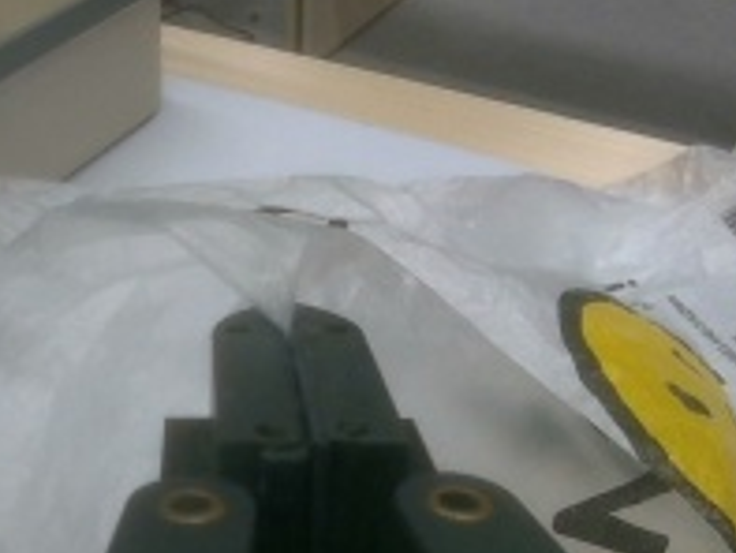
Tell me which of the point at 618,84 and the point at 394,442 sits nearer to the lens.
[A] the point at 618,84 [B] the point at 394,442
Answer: [B]
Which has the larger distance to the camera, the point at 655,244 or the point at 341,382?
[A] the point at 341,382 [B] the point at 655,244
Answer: [B]
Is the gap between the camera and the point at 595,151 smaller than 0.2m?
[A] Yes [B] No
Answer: [B]
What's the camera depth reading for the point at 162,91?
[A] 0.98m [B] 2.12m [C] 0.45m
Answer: [C]
